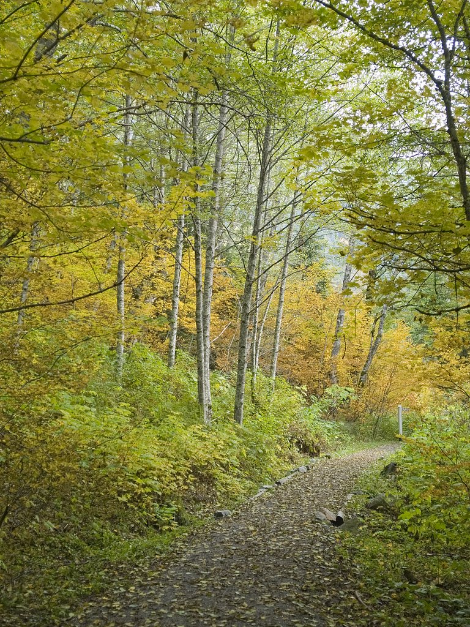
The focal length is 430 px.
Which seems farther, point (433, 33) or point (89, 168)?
point (433, 33)

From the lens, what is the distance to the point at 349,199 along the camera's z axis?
3713 mm

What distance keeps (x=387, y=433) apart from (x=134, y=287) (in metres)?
13.1

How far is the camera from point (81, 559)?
4.32m

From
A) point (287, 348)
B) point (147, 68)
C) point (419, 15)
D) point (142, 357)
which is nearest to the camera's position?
point (147, 68)

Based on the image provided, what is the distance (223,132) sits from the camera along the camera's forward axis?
1066 centimetres

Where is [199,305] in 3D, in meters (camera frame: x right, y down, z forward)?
(-0.75, -0.16, 9.09)

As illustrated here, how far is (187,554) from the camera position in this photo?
4.86 meters

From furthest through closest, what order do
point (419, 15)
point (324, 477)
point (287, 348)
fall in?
1. point (287, 348)
2. point (324, 477)
3. point (419, 15)

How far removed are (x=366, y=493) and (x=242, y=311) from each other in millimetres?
4660

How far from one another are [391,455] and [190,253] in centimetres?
916

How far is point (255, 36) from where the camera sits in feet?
29.1

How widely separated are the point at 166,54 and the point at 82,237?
13.8ft

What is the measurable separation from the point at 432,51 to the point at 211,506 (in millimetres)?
6518

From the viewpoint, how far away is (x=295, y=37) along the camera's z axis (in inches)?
273

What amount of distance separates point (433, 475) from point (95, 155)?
5.93 metres

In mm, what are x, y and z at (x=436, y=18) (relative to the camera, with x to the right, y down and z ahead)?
(1631, -2390, 3479)

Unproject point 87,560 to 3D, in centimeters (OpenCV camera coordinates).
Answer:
(-148, 249, 432)

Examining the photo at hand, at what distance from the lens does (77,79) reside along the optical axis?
2.47 meters

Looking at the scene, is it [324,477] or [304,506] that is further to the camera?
[324,477]

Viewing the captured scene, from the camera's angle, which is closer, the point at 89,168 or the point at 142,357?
the point at 89,168

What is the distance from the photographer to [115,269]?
4.86 meters

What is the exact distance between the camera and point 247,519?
20.6ft
